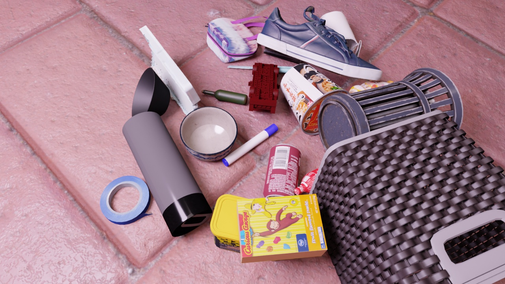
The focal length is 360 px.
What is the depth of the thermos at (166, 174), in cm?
69.2
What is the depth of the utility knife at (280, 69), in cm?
88.3
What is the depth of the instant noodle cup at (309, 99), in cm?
79.1
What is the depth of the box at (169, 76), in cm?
77.8
